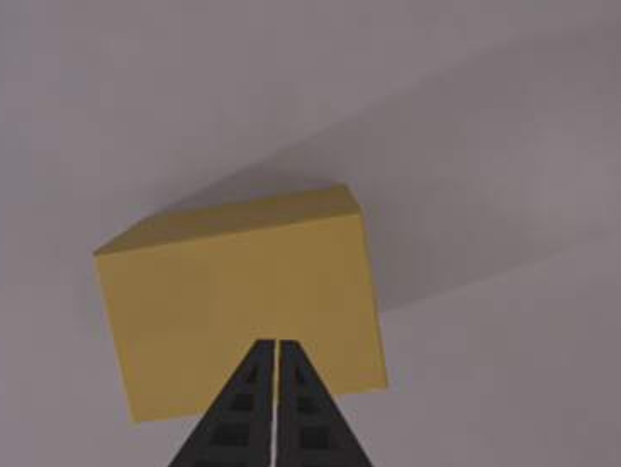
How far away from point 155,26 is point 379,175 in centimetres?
9.2

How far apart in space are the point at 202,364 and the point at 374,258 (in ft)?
0.246

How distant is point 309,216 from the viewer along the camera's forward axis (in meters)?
0.141

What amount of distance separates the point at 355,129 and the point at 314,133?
0.014m

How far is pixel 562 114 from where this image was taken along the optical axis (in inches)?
7.24

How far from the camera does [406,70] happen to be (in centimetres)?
18.0

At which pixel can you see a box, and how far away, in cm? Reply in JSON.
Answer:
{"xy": [238, 294], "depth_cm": 14.3}

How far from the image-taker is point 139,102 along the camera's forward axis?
18.1cm

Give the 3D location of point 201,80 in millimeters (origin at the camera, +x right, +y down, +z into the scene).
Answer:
(-37, -52, 179)

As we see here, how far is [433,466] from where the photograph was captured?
21.3 cm

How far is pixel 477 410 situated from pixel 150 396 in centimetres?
12.3

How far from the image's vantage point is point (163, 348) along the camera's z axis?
0.146 metres

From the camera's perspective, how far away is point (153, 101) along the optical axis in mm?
180

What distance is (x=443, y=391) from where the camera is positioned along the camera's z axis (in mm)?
206

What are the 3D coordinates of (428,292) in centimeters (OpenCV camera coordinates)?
(4.2, 2.1, 19.7)
